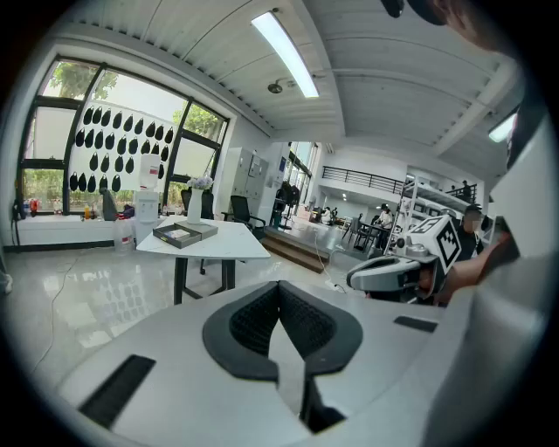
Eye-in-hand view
Of the spot at pixel (198,113) and the container at (180,234), the more remote from the camera is the spot at pixel (198,113).
In this image, the depth of the spot at pixel (203,285) is roughly 1.26 m.
Seen from the camera, the spot at pixel (215,127) lies at a depth of 2.33 m.
From the viewpoint, the spot at pixel (240,139) is farther than the spot at pixel (191,121) by approximately 0.69 m.
Compared with the spot at pixel (194,252), the spot at pixel (214,107) is farther from the lens by 1.42 m.
The spot at pixel (215,127) and the spot at pixel (191,121) are 0.55 m apart.
Measured point to point, the spot at pixel (240,139) and the spot at pixel (194,252) are 2.81 m apart.
Between the container at (180,234) and the spot at pixel (214,107), the distance is 2.77 m.
